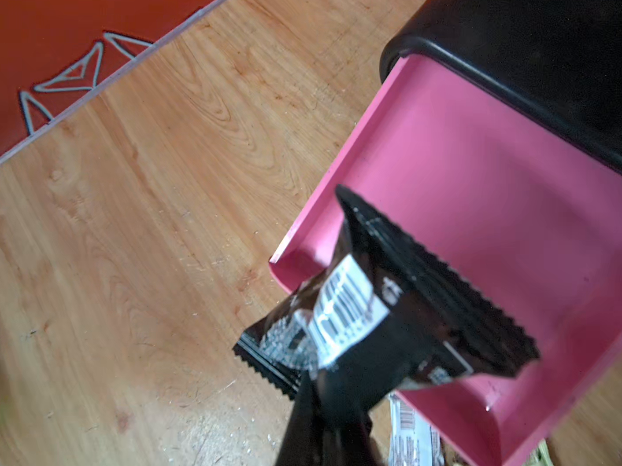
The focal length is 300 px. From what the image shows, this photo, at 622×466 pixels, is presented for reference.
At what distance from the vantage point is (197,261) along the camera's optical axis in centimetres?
33.0

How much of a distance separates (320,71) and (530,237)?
0.303 m

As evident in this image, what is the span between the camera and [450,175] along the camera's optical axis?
186 millimetres

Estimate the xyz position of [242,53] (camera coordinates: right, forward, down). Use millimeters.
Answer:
(-92, 391, -227)

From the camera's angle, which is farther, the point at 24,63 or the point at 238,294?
the point at 24,63

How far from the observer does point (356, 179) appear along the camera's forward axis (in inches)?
8.04

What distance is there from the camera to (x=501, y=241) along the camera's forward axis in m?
0.178

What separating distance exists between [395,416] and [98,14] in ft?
1.872

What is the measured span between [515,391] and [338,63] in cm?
36.0

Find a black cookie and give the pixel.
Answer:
(390,306)

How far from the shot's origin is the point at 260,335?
103mm

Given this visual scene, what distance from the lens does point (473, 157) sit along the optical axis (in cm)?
18.0

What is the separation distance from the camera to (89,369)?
1.044ft

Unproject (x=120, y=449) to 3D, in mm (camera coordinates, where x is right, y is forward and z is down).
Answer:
(-178, 297, 189)

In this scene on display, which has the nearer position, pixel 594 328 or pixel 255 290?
pixel 594 328

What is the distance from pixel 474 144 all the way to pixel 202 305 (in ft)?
0.931

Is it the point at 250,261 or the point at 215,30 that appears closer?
the point at 250,261

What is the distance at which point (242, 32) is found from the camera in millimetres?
399
